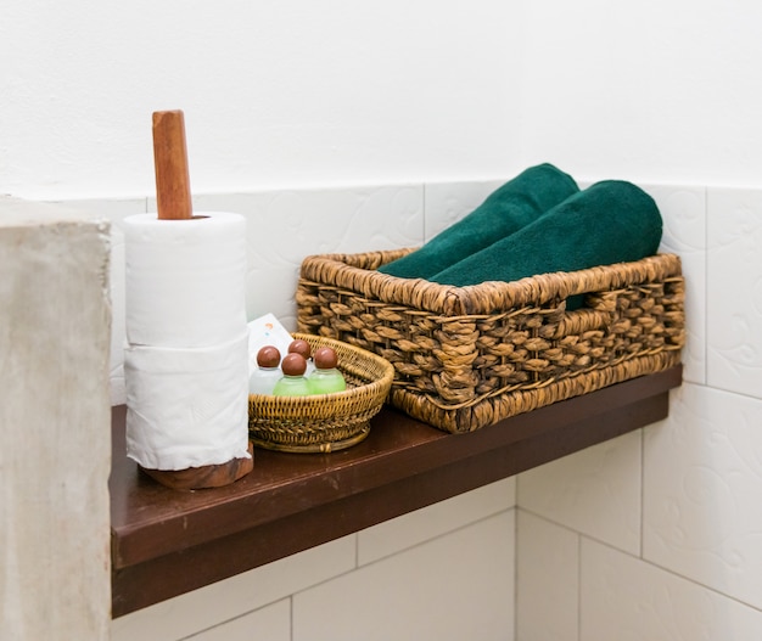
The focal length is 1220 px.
How wide is the green soap bottle at pixel (326,372) from the gripper's point of view, in cm? Digits only.
Answer: 2.6
Set the gripper width for the small woven bowl at pixel (324,409): how wide is it, in cm? Digits only.
Answer: 13.4
Where along the depth axis is the green folded towel at pixel (569,239), counting from the camera, in cm? Digits only.
Answer: 122.1
Okay, and how long is the woven wicker basket at pixel (498,333), in cm? Digits only.
Answer: 36.0
